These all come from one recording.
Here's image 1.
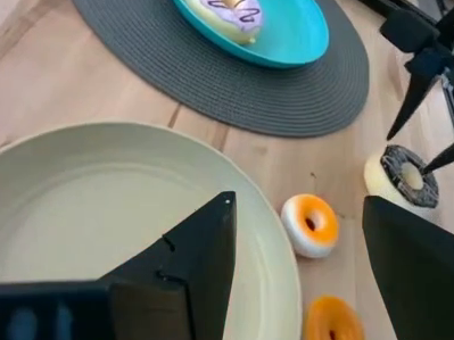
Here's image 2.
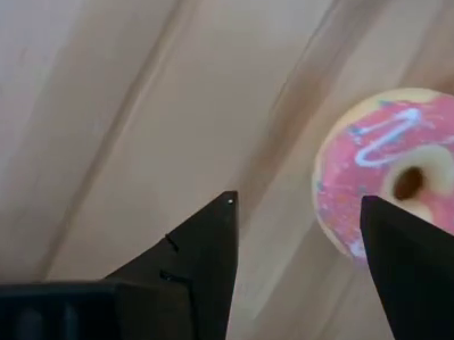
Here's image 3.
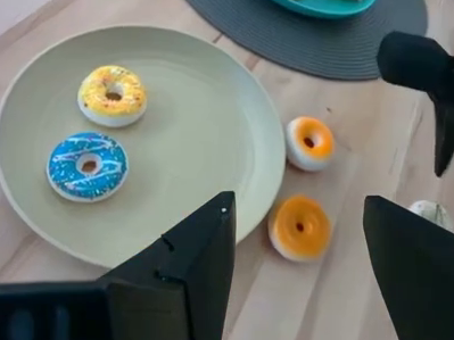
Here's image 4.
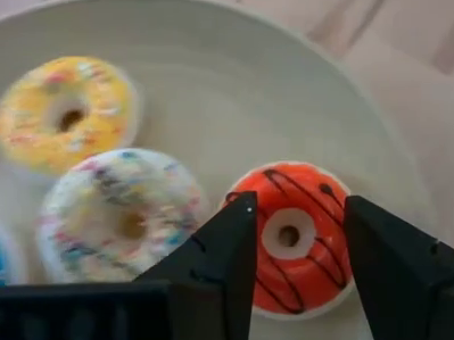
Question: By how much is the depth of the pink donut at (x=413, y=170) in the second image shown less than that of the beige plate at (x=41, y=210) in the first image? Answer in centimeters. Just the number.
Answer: 4.4

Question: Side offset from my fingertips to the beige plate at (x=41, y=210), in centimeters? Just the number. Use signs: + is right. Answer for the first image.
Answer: -13.7

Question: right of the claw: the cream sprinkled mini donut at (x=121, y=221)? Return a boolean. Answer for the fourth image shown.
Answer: false

